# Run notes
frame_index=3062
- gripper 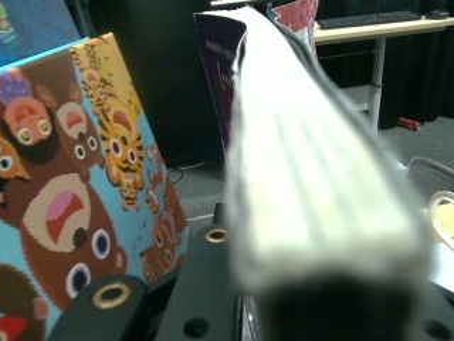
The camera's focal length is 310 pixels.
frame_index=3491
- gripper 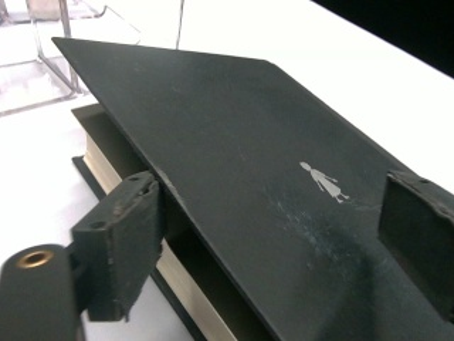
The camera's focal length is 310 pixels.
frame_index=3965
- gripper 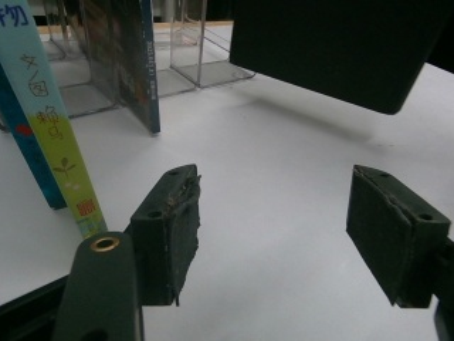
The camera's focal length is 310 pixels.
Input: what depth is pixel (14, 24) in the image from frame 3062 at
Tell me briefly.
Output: Depth: 10.5cm.
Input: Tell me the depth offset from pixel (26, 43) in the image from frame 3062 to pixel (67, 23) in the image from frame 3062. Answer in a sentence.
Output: Pixel (67, 23) in the image from frame 3062 sits 2.5cm further back.
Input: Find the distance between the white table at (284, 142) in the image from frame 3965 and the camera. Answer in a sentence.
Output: The depth is 23.5cm.
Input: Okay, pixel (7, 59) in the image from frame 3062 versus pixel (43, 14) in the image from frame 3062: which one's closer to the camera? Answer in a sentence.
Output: Pixel (7, 59) in the image from frame 3062 is closest.
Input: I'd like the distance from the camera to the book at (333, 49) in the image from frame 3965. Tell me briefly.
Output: Around 23.1cm.
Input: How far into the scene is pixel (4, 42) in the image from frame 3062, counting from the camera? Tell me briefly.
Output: Somewhere near 10.0cm.
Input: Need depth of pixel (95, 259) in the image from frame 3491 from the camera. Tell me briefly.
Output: Somewhere near 5.8cm.
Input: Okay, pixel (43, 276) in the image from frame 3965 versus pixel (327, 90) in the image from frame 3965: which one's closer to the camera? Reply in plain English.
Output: Pixel (43, 276) in the image from frame 3965, by the look of it.
